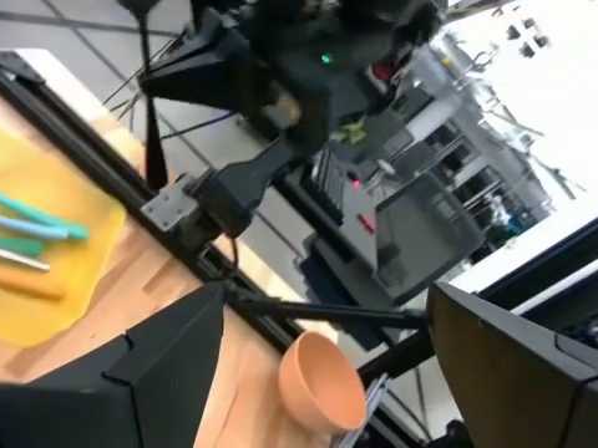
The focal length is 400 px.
### depth from camera for point 384,237
[cm] Roughly is fine.
About 205 cm.

### Checking: how far is point 325,19 from point 384,237 in cm? Roughly is fine.
About 182 cm.

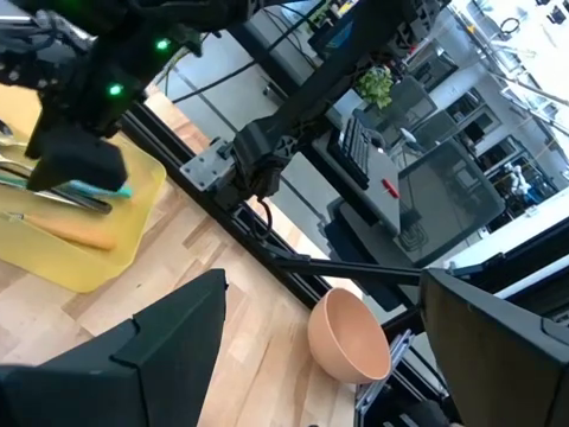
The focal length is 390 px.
### depth from camera for point 26,268
[cm] Roughly is fine.
About 36 cm.

### Checking: how far is point 500,51 from point 13,148 in cm? Roughly is fine.
About 473 cm.

